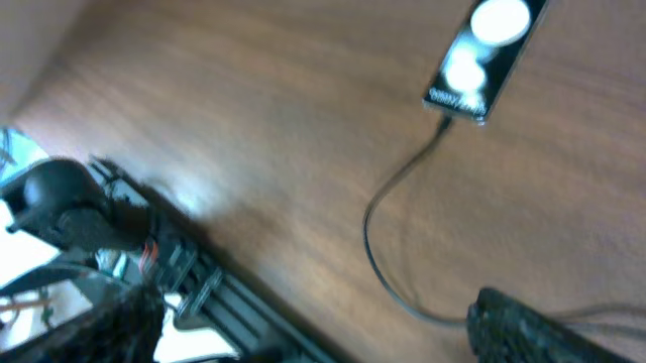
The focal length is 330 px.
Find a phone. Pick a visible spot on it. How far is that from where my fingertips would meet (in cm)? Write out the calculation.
Where the fingertips would meet: pixel (319, 300), depth ≈ 9.5 cm
Phone: pixel (501, 21), depth ≈ 35.8 cm
Ahead = object depth − fingertip depth = 35.8 − 9.5 = 26.3 cm
Right of the fingertips ≈ 20.0 cm
Down from the fingertips ≈ -21.0 cm
Distance = √(ahead² + right² + down²) = √(26.3² + 20.0² + (-21.0)²) = 39.1 cm
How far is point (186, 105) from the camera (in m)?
0.51
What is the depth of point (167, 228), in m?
0.41
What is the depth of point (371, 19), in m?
0.43
